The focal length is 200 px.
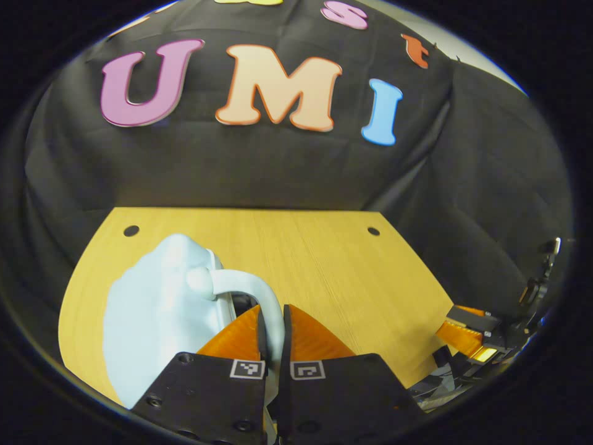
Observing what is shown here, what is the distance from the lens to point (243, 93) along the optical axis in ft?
1.294

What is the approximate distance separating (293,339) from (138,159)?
630 millimetres

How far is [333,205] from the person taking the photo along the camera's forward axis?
2.593 feet

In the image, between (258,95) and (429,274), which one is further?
(429,274)

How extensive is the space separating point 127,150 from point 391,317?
874mm

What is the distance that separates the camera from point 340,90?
1.515 ft

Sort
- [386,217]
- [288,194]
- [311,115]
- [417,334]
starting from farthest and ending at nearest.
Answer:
1. [386,217]
2. [288,194]
3. [311,115]
4. [417,334]

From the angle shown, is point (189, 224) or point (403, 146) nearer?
point (189, 224)

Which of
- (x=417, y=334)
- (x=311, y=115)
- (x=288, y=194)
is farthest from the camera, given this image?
(x=288, y=194)

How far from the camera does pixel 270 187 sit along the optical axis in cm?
63.7

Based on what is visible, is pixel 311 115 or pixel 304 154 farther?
pixel 304 154

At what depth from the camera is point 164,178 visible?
0.491 m

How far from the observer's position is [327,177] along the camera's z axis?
67.8cm

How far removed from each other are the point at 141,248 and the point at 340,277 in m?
0.523

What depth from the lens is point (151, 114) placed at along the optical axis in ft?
1.112

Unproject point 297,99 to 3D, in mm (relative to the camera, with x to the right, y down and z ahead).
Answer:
(11, -389, 452)

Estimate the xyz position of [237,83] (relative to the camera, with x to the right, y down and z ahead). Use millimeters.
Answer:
(-138, -406, 367)

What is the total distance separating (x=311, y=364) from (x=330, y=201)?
2.411 feet

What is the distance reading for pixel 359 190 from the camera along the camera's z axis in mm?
766

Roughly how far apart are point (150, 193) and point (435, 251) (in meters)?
1.328

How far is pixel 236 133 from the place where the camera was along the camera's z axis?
47.5 cm

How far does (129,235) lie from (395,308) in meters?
0.752

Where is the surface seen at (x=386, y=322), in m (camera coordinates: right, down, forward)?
(0.217, 0.261, 0.371)
